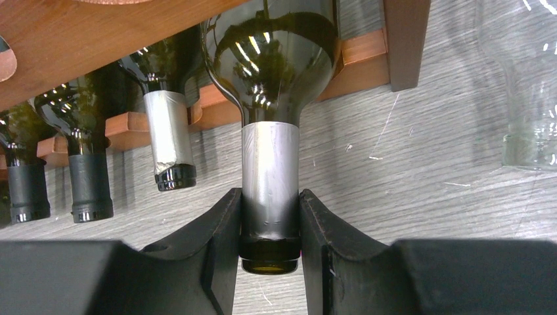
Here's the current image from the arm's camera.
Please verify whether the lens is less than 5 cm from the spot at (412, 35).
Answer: No.
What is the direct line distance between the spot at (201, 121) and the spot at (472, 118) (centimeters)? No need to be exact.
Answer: 18 cm.
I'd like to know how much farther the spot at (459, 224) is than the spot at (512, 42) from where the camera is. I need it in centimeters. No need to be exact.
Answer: 2 cm.
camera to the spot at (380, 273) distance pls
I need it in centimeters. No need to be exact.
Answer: 4 cm.
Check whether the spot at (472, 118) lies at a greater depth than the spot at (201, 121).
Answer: No.
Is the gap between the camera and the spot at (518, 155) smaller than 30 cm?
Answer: Yes.
